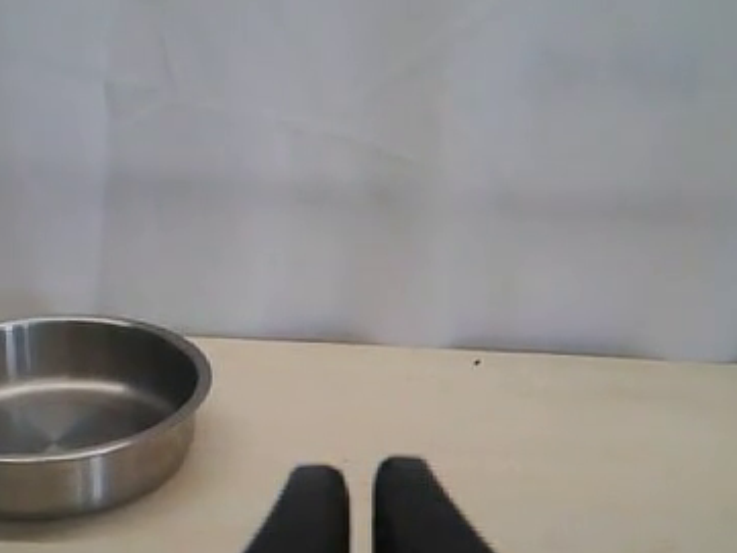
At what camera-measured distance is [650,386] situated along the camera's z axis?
0.696 metres

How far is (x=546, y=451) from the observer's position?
1.977ft

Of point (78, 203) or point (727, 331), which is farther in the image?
point (727, 331)

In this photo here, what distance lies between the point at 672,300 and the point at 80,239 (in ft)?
1.370

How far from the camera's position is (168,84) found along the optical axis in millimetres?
653

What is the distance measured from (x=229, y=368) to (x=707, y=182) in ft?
1.125

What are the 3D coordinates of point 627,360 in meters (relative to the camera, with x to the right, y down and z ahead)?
(0.187, 0.061, 0.737)

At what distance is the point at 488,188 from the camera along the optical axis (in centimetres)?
68.5

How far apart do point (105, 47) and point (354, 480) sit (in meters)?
0.317

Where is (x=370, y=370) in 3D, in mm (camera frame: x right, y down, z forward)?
(1, 65, 691)

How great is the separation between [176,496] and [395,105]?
11.41 inches

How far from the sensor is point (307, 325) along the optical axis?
28.57 inches

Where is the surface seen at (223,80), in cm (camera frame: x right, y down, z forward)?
(-9.4, -12.7, 65.2)

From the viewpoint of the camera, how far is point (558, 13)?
639 millimetres

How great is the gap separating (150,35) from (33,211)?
0.149 metres

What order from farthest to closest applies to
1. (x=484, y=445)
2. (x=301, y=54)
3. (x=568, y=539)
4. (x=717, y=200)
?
(x=717, y=200) → (x=301, y=54) → (x=484, y=445) → (x=568, y=539)

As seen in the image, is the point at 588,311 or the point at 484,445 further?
the point at 588,311

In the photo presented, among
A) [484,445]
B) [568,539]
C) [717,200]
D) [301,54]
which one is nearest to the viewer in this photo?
[568,539]

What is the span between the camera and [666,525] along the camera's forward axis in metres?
0.539

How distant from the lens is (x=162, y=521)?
50.8 cm

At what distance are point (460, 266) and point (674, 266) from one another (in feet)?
0.483

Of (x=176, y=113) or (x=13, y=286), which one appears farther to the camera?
(x=13, y=286)

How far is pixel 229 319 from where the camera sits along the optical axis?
723 millimetres
